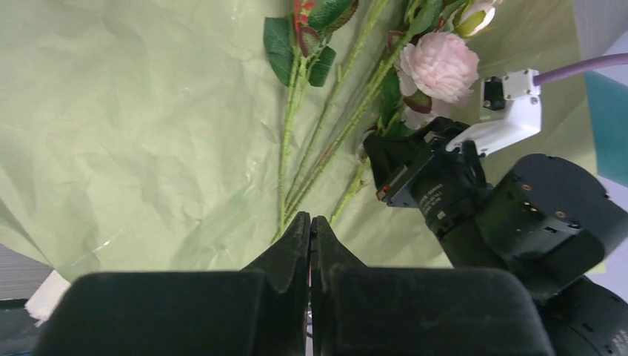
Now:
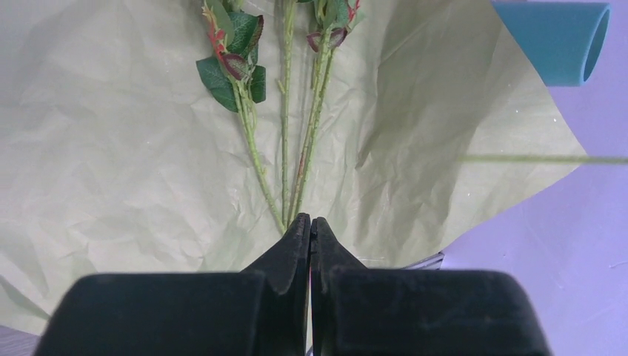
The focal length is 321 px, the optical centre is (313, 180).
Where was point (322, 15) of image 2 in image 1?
[412, 15]
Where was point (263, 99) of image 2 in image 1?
[320, 84]
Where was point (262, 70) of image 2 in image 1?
[332, 54]
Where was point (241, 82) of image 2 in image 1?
[305, 59]
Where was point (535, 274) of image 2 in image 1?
hidden
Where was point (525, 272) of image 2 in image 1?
hidden
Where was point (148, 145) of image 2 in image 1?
[186, 92]
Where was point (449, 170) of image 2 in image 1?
hidden
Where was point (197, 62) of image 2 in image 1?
[266, 19]
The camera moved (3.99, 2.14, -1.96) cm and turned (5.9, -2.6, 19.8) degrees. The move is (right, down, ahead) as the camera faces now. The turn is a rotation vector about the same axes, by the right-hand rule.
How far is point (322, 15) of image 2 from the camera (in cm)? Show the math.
Same point in image 1: (412, 15)
Lens distortion: small
Corrected for the turn = (412, 15) rotated by (-5.9, 2.6, -19.8) degrees = (368, 28)
Disparity in x = 368 - 322 = 46 px
Pixels from centre = 368 - 313 = 55 px
Depth = (focal length · move right - pixels from centre · move ahead) / disparity = (321 · 3.99 - 55 · (-1.96)) / 46 = (1280.79 - (-107.8)) / 46 = 1388.59 / 46 = 30.2 cm
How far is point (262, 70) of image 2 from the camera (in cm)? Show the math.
Same point in image 1: (332, 54)
Lens distortion: small
Corrected for the turn = (332, 54) rotated by (-5.9, 2.6, -19.8) degrees = (309, 89)
Disparity in x = 309 - 262 = 47 px
Pixels from centre = 309 - 313 = -4 px
Depth = (focal length · move right - pixels from centre · move ahead) / disparity = (321 · 3.99 - (-4) · (-1.96)) / 47 = (1280.79 - 7.84) / 47 = 1272.95 / 47 = 27.1 cm
